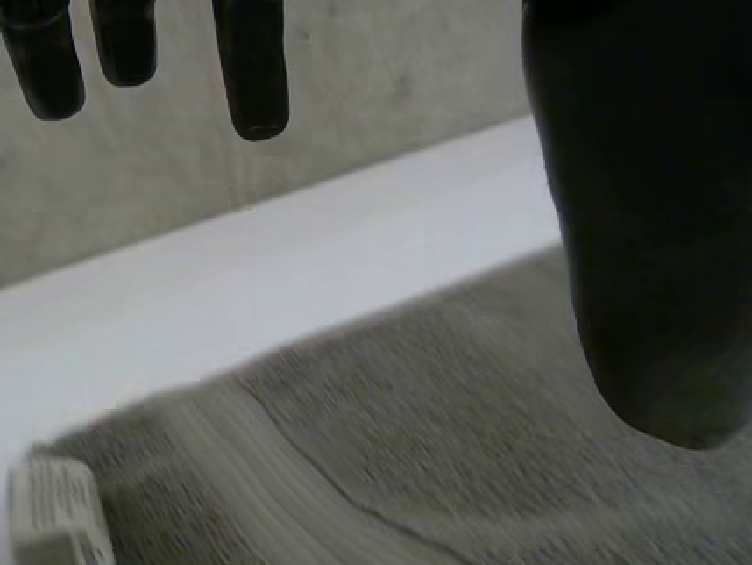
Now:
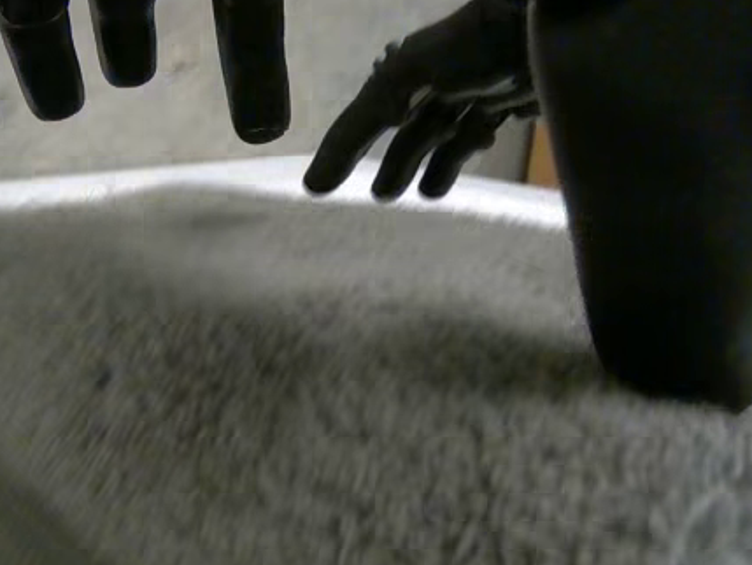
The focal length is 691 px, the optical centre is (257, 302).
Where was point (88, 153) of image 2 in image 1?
[466, 117]
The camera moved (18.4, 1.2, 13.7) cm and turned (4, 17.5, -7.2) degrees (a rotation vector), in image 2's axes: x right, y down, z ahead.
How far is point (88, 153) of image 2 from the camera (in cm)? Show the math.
In image 1: (466, 117)
Lens distortion: small
With the camera's turn undone = (466, 117) rotated by (-4, -17.5, 7.2) degrees = (265, 188)
Disparity in x = 265 − 88 = 177 px
Pixels from centre = 265 − 257 = 8 px
Depth = (focal length × move right − pixels from centre × move ahead) ÷ disparity = (691 × 18.4 − 8 × 13.7) ÷ 177 = (12714.4 − 109.6) ÷ 177 = 12604.8 ÷ 177 = 71.2 cm
